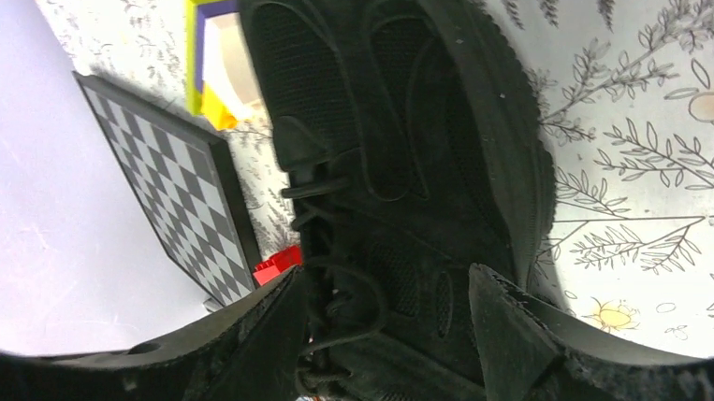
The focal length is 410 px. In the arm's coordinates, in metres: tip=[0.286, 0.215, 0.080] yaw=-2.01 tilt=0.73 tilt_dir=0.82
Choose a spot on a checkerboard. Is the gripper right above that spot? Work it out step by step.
Checkerboard: pixel (172, 156)
Where the gripper would land: (403, 258)
Error right in the picture ≈ -0.335 m
Error up in the picture ≈ -0.090 m (measured in the arm's xy plane; from this camera angle, the point appears above the landing spot)
Picture right, in the arm's axes = (cos(yaw), sin(yaw)) = (cos(-2.01), sin(-2.01)) = (-0.425, -0.905)
Picture up, in the arm's axes = (-sin(yaw), cos(yaw)) = (0.905, -0.425)
Move = error right · picture right + error up · picture up = -0.335 · (-0.425, -0.905) + (-0.090) · (0.905, -0.425) = (0.061, 0.341) m
Target = tip + move = (0.286, 0.215) + (0.061, 0.341) = (0.347, 0.556) m
Length of the move = √(0.061² + 0.341²) = 0.346 m
Lined up (within 0.02 m)? 0.346 ≥ 0.02, so no
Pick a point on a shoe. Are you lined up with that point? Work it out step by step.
Shoe: pixel (415, 161)
Where the gripper would land: (403, 258)
Error right in the picture ≈ -0.010 m (measured in the arm's xy plane; from this camera angle, the point appears right of the landing spot)
Error up in the picture ≈ 0.032 m
Picture right, in the arm's axes = (cos(yaw), sin(yaw)) = (cos(-2.01), sin(-2.01)) = (-0.425, -0.905)
Picture up, in the arm's axes = (-sin(yaw), cos(yaw)) = (0.905, -0.425)
Move = error right · picture right + error up · picture up = -0.010 · (-0.425, -0.905) + 0.032 · (0.905, -0.425) = (0.033, -0.005) m
Target = tip + move = (0.286, 0.215) + (0.033, -0.005) = (0.319, 0.210) m
Length of the move = √(0.033² + (-0.005)²) = 0.033 m
Lined up (within 0.02 m)? 0.033 ≥ 0.02, so no
